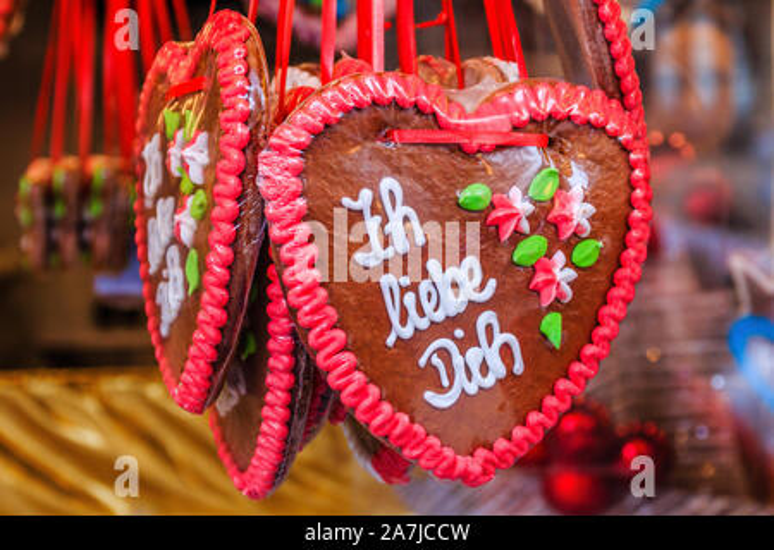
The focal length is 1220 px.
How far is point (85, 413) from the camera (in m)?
0.998
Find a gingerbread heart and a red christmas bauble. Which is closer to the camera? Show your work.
Gingerbread heart: pixel (456, 256), depth ≈ 49.8 cm
Red christmas bauble: pixel (578, 490), depth ≈ 92.1 cm
Comparison: 49.8 < 92.1
Closer: gingerbread heart
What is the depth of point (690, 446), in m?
1.139
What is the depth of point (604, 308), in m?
0.532
